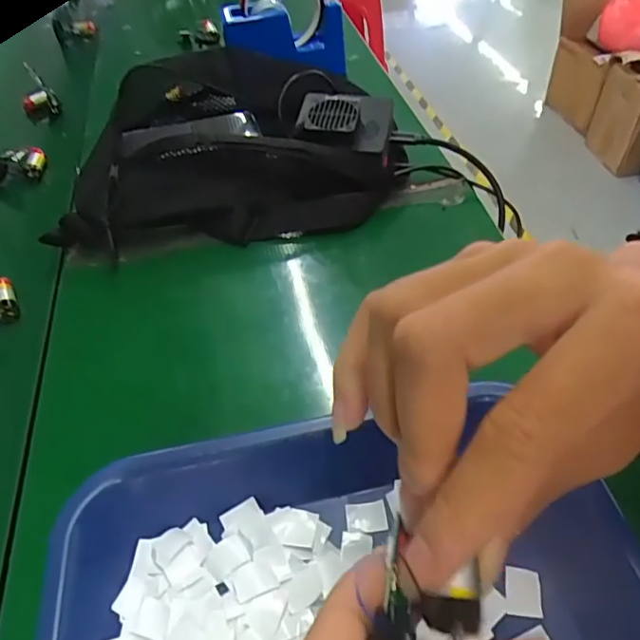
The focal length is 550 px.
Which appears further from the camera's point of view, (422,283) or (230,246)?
(230,246)

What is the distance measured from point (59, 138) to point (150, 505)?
0.518 m

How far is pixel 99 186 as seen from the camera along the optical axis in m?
0.418

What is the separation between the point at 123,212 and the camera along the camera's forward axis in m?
0.434

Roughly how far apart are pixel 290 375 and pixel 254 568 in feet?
0.403

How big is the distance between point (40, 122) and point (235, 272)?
380 millimetres

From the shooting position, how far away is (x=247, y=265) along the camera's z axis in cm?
42.5

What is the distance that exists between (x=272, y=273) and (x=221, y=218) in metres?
0.075

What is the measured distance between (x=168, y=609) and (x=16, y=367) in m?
0.257

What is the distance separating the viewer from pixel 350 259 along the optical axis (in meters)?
0.420

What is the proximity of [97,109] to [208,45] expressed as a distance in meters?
0.202

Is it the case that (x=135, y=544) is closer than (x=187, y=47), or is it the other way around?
(x=135, y=544)

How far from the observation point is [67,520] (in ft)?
0.852

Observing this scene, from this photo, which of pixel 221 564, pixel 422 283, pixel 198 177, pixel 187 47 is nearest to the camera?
pixel 422 283

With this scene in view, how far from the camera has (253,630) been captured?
0.237 m

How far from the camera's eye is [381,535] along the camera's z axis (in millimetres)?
272

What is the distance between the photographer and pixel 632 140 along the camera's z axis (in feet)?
5.684

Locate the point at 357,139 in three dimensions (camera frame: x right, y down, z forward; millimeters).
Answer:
(30, -143, 434)

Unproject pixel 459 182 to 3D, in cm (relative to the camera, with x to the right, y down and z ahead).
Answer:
(11.9, -11.7, 46.8)

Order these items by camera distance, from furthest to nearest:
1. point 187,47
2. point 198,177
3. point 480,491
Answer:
point 187,47, point 198,177, point 480,491

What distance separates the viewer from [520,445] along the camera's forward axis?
124 millimetres

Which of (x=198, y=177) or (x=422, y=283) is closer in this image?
(x=422, y=283)

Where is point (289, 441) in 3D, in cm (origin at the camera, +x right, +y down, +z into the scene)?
(-1.6, 6.2, 28.0)
